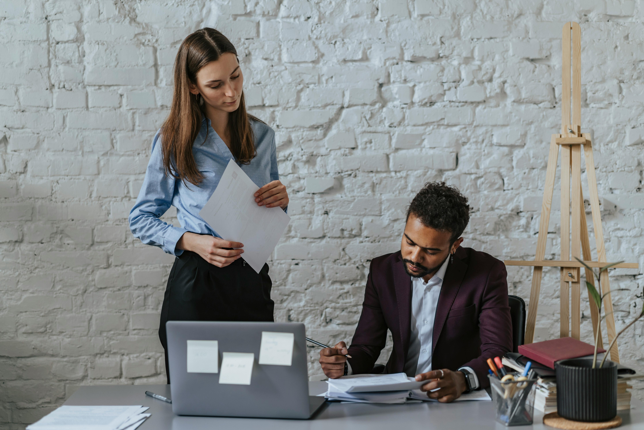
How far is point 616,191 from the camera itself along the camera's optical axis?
2.33 m

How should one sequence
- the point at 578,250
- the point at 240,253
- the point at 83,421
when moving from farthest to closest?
the point at 578,250 > the point at 240,253 > the point at 83,421

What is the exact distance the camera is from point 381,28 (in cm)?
230

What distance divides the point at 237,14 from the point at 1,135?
1.15 m

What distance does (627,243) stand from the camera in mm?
2332

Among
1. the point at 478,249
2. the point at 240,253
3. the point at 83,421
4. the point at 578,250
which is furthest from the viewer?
the point at 478,249

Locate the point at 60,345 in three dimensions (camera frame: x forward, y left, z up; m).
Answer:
(2.28, 1.16, -0.58)

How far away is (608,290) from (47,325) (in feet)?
7.68

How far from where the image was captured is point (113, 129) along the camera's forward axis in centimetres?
225

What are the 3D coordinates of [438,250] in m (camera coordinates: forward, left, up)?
(1.68, -0.38, -0.12)

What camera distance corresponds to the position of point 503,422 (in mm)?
1148

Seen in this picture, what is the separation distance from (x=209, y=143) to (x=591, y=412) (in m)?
1.28

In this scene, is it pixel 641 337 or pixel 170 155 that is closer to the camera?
pixel 170 155

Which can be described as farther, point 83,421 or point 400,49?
point 400,49

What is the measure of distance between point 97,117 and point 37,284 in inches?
30.3

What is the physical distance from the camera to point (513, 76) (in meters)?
2.33

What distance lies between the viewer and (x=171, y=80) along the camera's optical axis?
226cm

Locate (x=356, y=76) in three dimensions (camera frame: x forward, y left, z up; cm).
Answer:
(231, -15, 62)

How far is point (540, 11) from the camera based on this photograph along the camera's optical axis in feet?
7.63

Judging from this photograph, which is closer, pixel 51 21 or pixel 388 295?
pixel 388 295

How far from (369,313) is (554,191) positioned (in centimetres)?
114

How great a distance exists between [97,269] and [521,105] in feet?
6.67

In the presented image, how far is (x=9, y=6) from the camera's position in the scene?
86.9 inches
